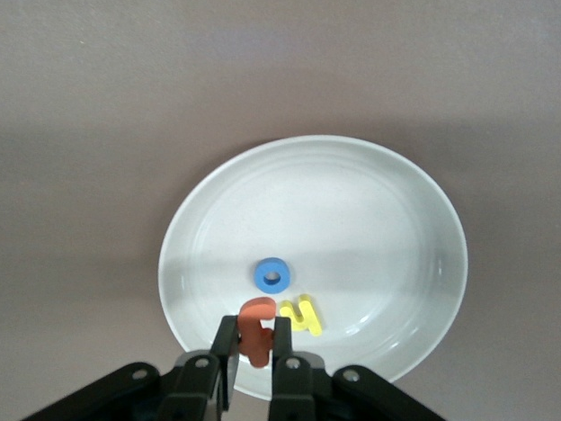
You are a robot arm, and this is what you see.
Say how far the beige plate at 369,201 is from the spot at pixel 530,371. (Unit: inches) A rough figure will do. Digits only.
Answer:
8
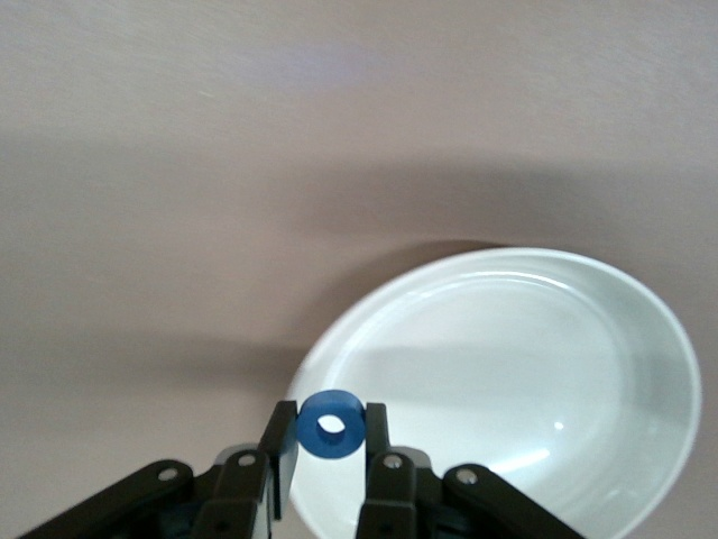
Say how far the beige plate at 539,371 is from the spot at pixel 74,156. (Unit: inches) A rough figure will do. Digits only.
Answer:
9
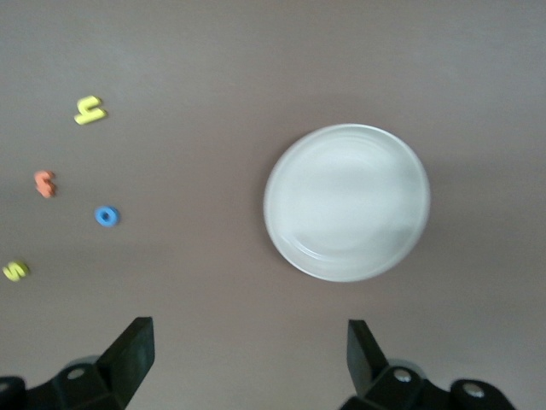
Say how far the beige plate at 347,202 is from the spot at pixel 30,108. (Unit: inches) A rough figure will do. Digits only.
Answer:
16
